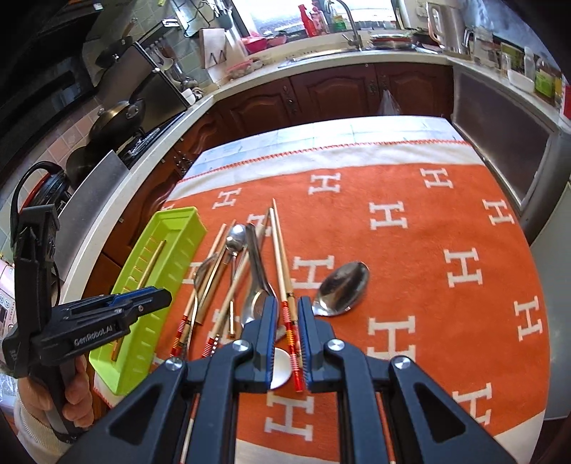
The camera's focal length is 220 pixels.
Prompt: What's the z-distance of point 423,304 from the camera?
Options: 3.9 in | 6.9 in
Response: 6.9 in

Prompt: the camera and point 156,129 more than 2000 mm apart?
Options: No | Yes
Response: No

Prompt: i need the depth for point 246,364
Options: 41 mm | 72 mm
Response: 72 mm

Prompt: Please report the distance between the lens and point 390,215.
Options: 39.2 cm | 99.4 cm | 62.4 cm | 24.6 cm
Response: 24.6 cm

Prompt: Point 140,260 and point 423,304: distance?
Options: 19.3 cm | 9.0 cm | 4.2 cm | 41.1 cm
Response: 41.1 cm

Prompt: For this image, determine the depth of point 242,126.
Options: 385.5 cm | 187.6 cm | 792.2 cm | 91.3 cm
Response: 91.3 cm

